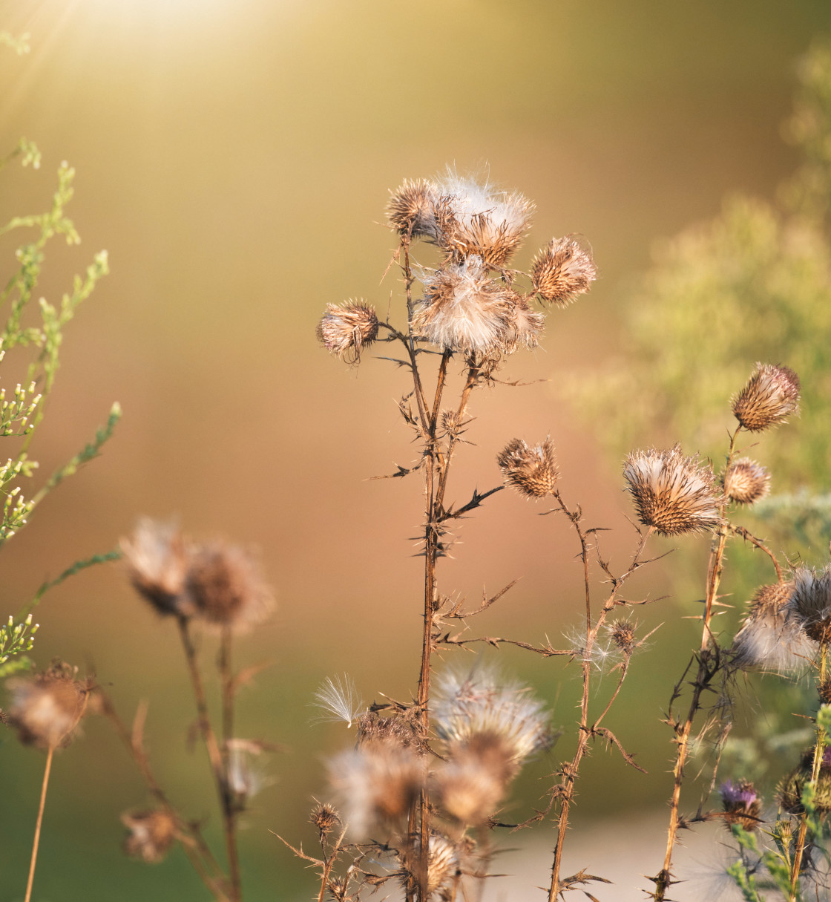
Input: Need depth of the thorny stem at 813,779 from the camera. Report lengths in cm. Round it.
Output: That's 47 cm.
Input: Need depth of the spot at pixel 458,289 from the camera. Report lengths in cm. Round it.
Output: That's 51 cm.
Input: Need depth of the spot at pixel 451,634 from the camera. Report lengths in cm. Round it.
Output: That's 53 cm.
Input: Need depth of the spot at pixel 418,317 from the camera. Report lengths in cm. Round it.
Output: That's 53 cm.
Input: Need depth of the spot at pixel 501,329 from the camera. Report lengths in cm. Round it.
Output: That's 52 cm.
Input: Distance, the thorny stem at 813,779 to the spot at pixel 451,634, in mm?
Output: Best guess: 165 mm.
